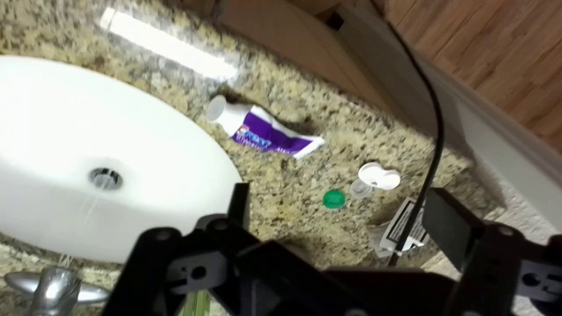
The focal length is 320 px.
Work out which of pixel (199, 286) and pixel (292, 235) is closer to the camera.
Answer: pixel (199, 286)
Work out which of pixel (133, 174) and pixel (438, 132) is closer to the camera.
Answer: pixel (438, 132)
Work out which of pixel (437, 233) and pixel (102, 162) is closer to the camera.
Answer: pixel (437, 233)
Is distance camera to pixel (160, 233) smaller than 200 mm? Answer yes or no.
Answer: Yes
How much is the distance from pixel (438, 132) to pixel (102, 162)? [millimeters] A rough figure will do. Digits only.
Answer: 538
